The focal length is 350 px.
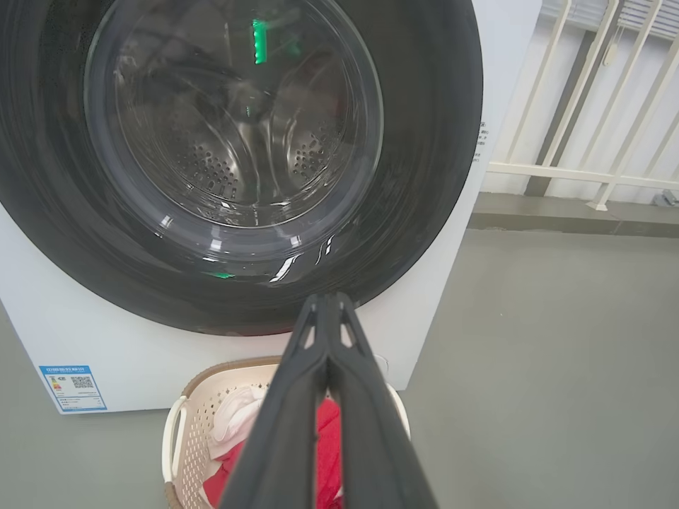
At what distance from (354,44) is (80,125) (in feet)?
0.923

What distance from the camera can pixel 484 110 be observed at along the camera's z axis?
0.404 meters

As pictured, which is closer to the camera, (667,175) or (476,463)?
(476,463)

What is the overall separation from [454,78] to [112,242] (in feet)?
1.289

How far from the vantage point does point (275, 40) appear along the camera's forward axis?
34.7cm

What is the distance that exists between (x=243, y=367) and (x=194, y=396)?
0.079m

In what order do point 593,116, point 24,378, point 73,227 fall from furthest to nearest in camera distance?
point 593,116, point 24,378, point 73,227

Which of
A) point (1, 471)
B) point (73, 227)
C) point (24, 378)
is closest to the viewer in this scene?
point (73, 227)

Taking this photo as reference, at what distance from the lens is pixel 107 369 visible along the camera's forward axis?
0.485 metres

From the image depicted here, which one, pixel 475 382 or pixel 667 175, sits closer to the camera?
pixel 475 382

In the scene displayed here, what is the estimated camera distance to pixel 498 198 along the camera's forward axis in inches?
65.26

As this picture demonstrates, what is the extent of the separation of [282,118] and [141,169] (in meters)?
0.175

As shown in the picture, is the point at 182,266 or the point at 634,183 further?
the point at 634,183

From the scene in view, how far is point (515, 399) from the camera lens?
0.702m

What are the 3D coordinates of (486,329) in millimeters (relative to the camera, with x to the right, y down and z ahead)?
(383, 197, 891)

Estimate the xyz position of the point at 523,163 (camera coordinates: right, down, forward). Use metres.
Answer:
(0.865, -0.425, 1.644)

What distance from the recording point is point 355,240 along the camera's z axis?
0.429 metres

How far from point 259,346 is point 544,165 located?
1655 mm

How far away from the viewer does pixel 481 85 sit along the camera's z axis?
0.340 meters

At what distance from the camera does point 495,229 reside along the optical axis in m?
1.488

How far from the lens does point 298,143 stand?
41.5cm

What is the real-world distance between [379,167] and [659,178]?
2060mm

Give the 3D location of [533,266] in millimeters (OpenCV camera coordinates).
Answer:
(698, 43, 1241)
